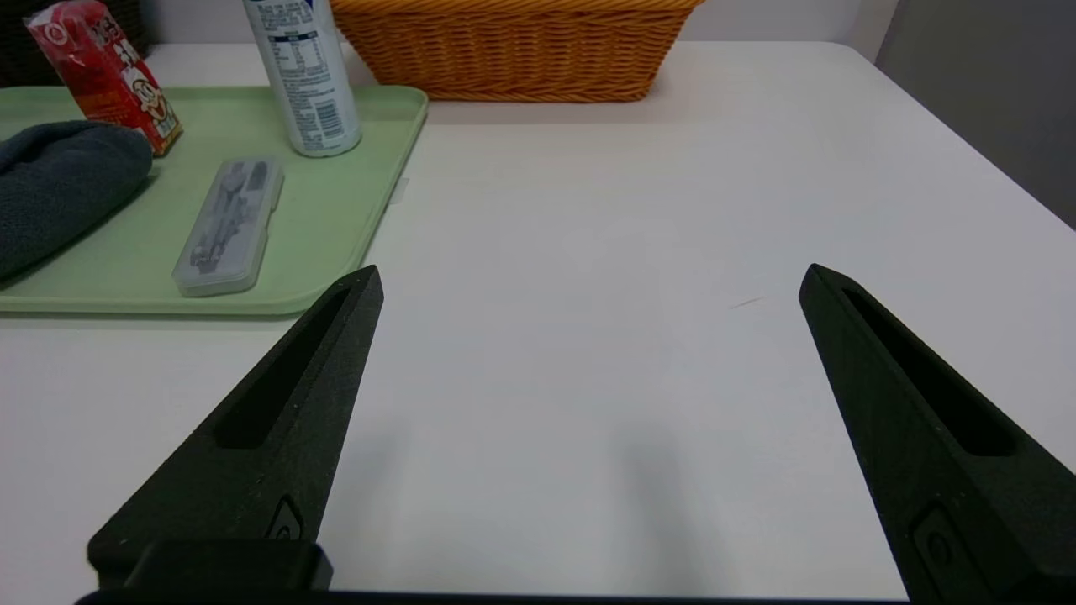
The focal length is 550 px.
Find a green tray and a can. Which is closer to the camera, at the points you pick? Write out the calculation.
Green tray: at (106, 276), depth: about 28.9 cm
Can: at (292, 26), depth: about 32.0 cm
Comparison: 28.9 < 32.0
Closer: green tray
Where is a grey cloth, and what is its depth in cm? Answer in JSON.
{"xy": [76, 165], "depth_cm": 30.7}
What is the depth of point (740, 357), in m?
0.245
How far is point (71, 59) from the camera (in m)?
0.332
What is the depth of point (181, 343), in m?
0.255
